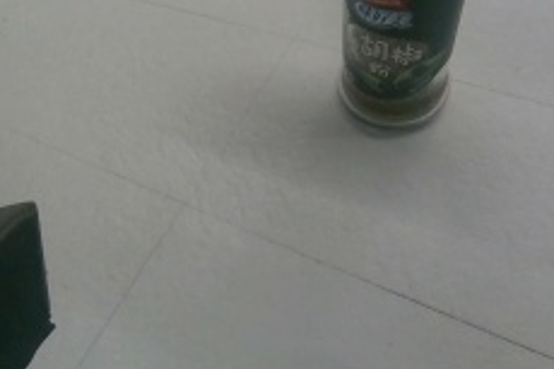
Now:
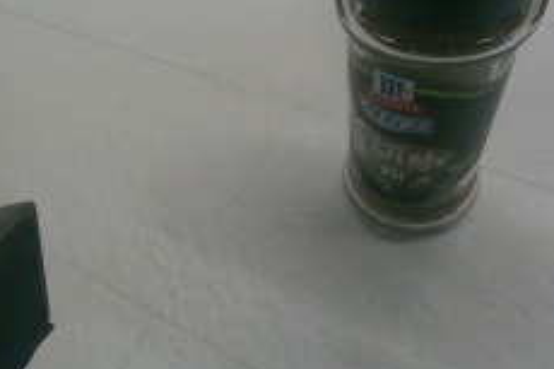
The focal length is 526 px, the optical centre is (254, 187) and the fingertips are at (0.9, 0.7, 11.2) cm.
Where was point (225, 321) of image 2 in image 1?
[242, 206]
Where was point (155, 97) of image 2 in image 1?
[170, 37]
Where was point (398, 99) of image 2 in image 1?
out of view
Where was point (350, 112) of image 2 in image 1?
[344, 20]
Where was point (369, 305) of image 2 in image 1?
[362, 186]
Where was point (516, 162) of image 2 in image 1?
[480, 75]
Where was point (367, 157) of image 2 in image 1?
[359, 58]
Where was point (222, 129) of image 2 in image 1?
[231, 59]
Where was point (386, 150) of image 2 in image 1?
[375, 47]
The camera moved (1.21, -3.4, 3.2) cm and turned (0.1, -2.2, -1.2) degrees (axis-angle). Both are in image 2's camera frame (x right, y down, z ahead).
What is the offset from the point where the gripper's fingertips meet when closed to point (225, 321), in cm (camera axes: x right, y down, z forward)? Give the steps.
Same point in image 1: (242, 206)
Lens distortion: small
Corrected for the turn = (242, 206) rotated by (-0.1, 2.2, 1.2) degrees = (262, 207)
Disparity in y = 207 - 321 = -114 px
Pixels from centre = 207 - 187 = 20 px
Depth = (focal length * move down - pixels from centre * move ahead) / disparity = (526 * (-3.4) - 20 * 3.2) / (-114) = (-1788.4 - 64) / (-114) = -1852.4 / (-114) = 16.2 cm
Right of the camera = (x - centre x) * depth / focal length = (225 - 254) * 16.2 / 526 = -0.9 cm
Down from the camera = (y - centre y) * depth / focal length = (321 - 187) * 16.2 / 526 = 4.1 cm
From the fingertips = (right, down, depth) - fingertips = (-0.9, 4.1, 16.2) - (0.9, 0.7, 11.2) = (-1.8, 3.4, 5.0) cm
If I closed now, would that point be between the fingertips? no
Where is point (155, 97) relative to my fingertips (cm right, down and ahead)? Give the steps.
Same point in image 1: (170, 37)
Lens distortion: small
Corrected for the turn = (170, 37) rotated by (-0.1, 2.2, 1.2) degrees = (194, 37)
Disparity in y = 37 - 97 = -60 px
Pixels from centre = 37 - 187 = -150 px
Depth = (focal length * move down - pixels from centre * move ahead) / disparity = (526 * (-3.4) - (-150) * 3.2) / (-60) = (-1788.4 - (-480)) / (-60) = -1308.4 / (-60) = 21.8 cm
Right of the camera = (x - centre x) * depth / focal length = (155 - 254) * 21.8 / 526 = -4.1 cm
Down from the camera = (y - centre y) * depth / focal length = (97 - 187) * 21.8 / 526 = -3.7 cm
From the fingertips = (right, down, depth) - fingertips = (-4.1, -3.7, 21.8) - (0.9, 0.7, 11.2) = (-5.0, -4.4, 10.6) cm
If I closed now, would that point be between the fingertips? no
